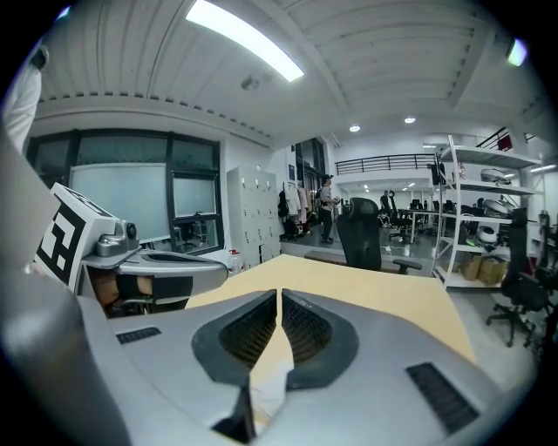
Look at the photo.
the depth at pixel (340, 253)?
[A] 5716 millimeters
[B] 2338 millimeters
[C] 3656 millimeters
B
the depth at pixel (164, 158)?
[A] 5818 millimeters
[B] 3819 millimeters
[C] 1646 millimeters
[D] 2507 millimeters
C
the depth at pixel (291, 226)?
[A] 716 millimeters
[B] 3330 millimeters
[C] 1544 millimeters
B
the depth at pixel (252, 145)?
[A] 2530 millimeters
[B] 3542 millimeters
A
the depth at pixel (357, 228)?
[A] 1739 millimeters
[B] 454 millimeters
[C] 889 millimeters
C
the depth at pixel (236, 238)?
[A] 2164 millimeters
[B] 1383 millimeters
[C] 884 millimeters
A
